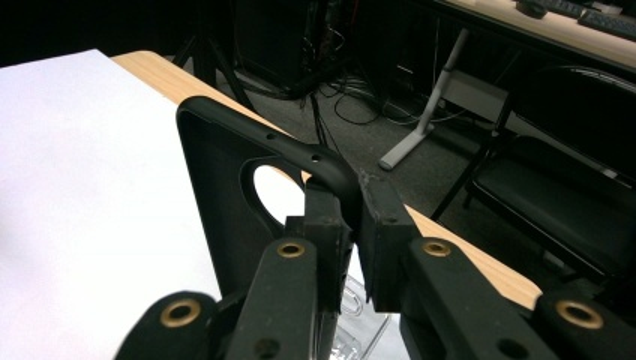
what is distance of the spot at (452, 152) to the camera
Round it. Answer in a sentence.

It's roughly 5 feet from the lens.

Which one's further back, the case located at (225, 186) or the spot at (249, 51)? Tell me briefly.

the spot at (249, 51)

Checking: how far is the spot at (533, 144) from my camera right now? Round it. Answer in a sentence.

That's 3 feet.

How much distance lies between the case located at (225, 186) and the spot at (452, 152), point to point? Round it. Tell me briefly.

Looks like 6 feet.

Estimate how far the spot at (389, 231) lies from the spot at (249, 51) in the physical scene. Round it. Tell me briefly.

Close to 6 feet.

